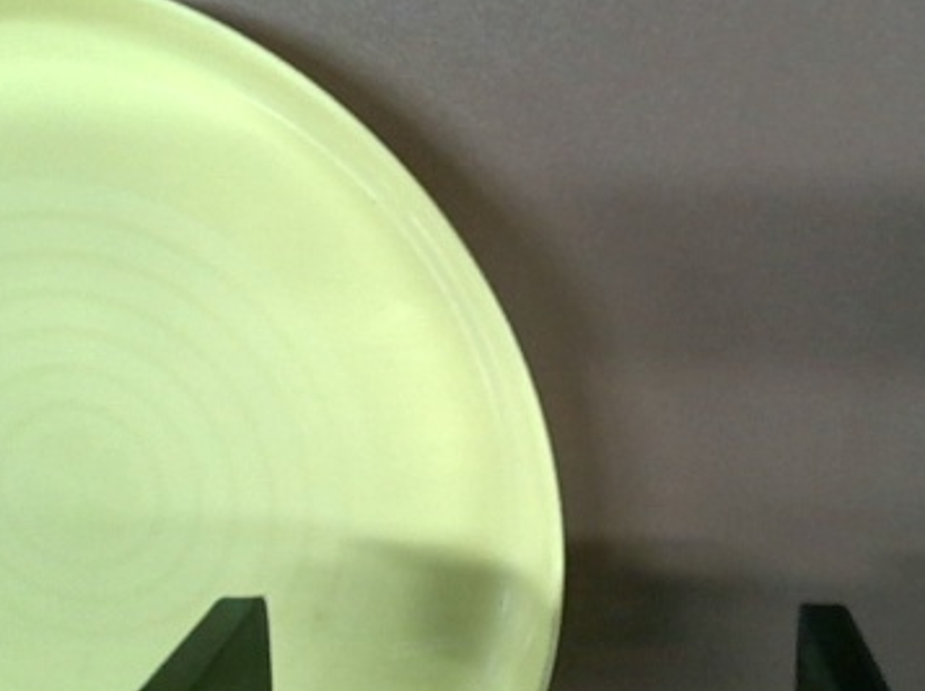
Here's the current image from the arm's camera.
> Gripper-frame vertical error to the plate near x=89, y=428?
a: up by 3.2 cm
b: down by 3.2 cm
a
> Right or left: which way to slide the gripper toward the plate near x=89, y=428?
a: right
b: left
b
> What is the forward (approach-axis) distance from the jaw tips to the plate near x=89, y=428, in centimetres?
1.3 cm
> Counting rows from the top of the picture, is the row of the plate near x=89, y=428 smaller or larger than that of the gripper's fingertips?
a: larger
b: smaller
b
